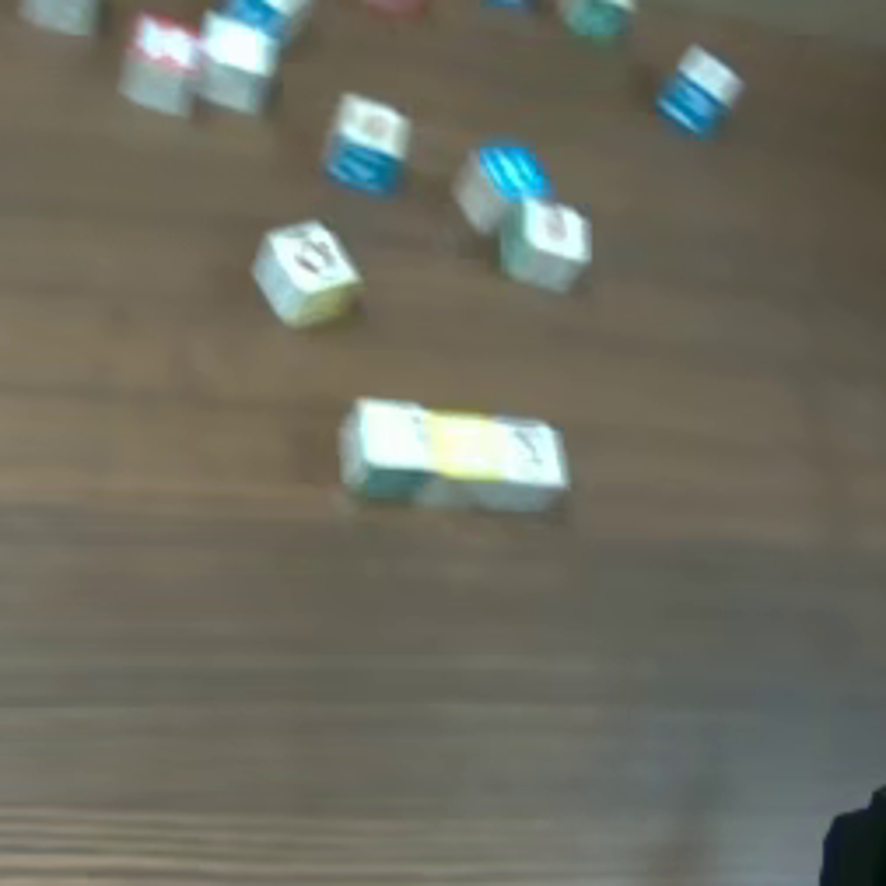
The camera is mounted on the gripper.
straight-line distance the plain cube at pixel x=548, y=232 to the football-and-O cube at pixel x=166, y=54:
0.207 metres
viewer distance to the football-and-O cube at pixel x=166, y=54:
0.553 metres
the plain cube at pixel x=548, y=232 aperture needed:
0.042 metres
